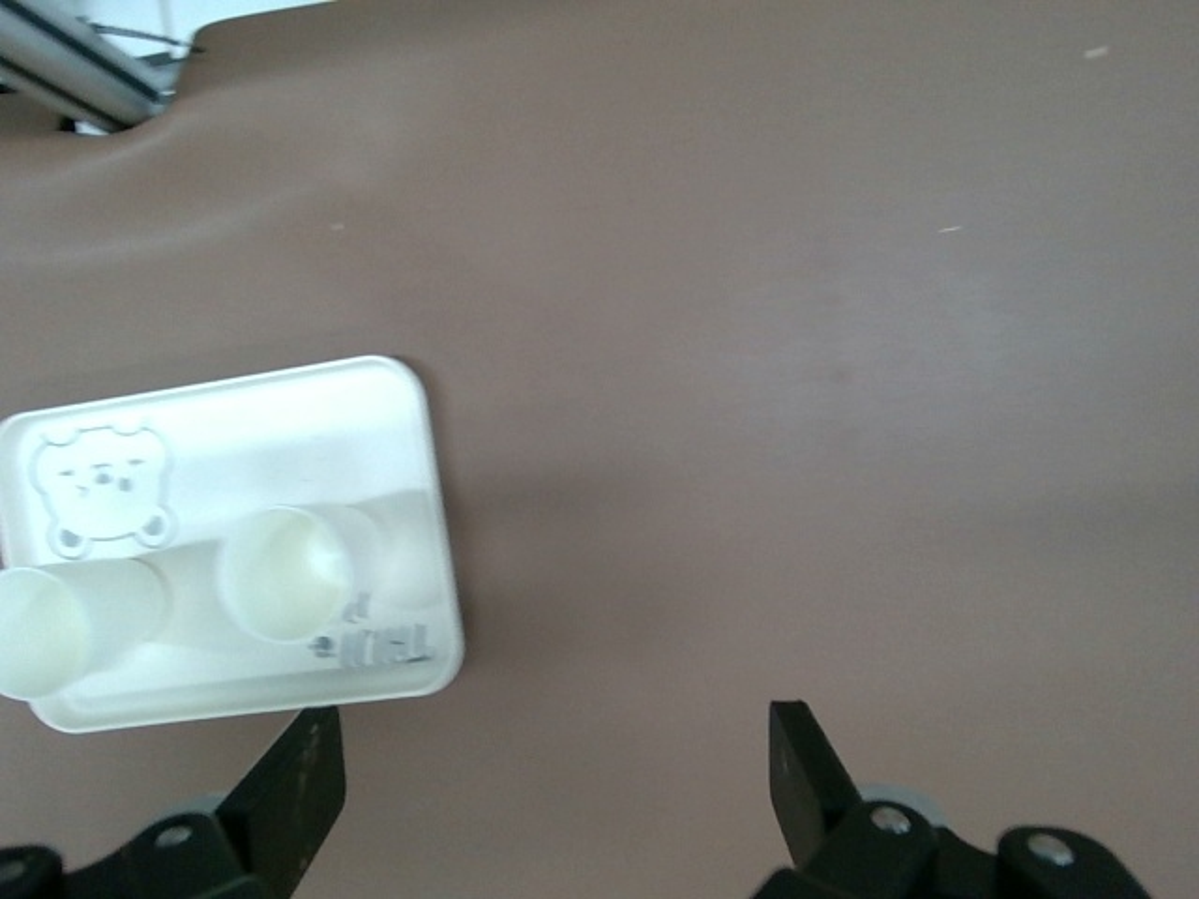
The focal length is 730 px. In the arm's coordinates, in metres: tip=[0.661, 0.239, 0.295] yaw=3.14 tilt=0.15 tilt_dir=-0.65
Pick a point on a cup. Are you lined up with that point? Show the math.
Cup: at (72, 617)
Where the gripper would land: (639, 535)
Error right in the image ≈ -0.317 m
Error up in the image ≈ -0.036 m
Image right, in the arm's axes = (cos(yaw), sin(yaw)) = (cos(3.14), sin(3.14)) = (-1.000, 0.002)
Image up, in the arm's axes = (-sin(yaw), cos(yaw)) = (-0.002, -1.000)
Move = error right · image right + error up · image up = -0.317 · (-1.000, 0.002) + (-0.036) · (-0.002, -1.000) = (0.317, 0.035) m
New position = tip + move = (0.661, 0.239) + (0.317, 0.035) = (0.978, 0.274) m
Length of the move = √(0.317² + 0.035²) = 0.319 m
Lined up (within 0.02 m)? 0.319 ≥ 0.02, so no
